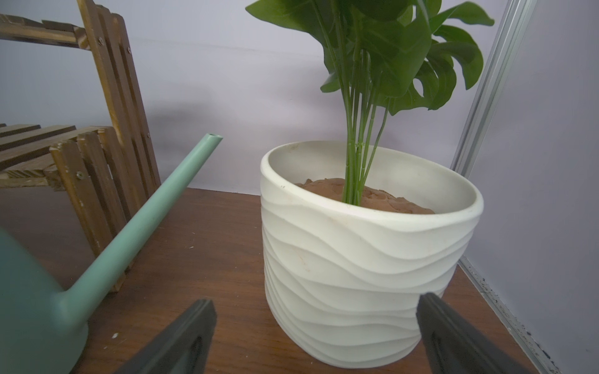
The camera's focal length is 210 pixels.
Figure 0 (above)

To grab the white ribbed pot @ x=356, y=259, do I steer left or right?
right
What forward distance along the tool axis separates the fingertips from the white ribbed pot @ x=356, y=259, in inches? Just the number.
1.4
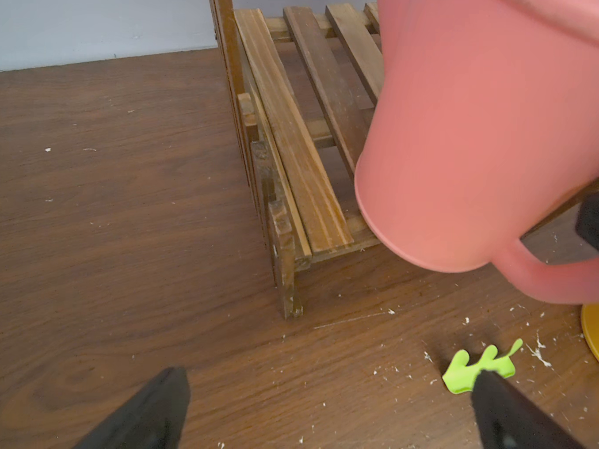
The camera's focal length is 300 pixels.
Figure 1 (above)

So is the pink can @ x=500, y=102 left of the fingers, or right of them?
right
